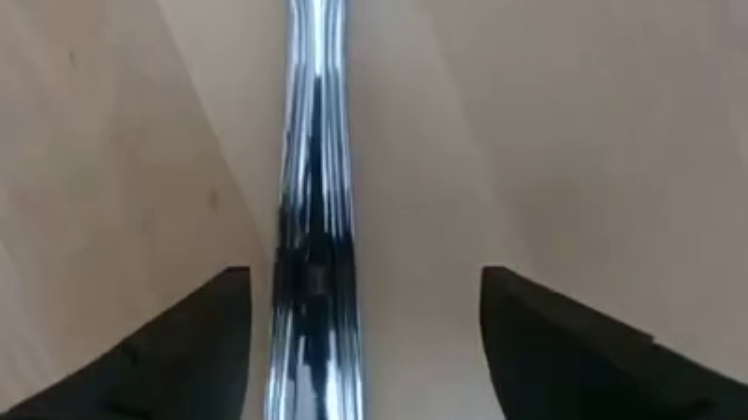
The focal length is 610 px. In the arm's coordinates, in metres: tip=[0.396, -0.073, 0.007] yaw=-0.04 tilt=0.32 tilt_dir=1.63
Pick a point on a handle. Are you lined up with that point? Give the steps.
Handle: at (315, 377)
Spot straight below the gripper: (366, 270)
Offset right in the image ≈ -0.010 m
Offset up in the image ≈ -0.020 m
Image right, in the arm's axes = (cos(yaw), sin(yaw)) = (cos(-0.04), sin(-0.04)) = (0.999, -0.040)
Image up, in the arm's axes = (-sin(yaw), cos(yaw)) = (0.040, 0.999)
Move = offset right · image right + offset up · image up = -0.010 · (0.999, -0.040) + (-0.020) · (0.040, 0.999) = (-0.011, -0.020) m
Target = tip + move = (0.396, -0.073) + (-0.011, -0.020) = (0.385, -0.093) m
Distance to move = √((-0.011)² + (-0.020)²) = 0.023 m
Lined up (within 0.02 m)? 0.023 ≥ 0.02, so no
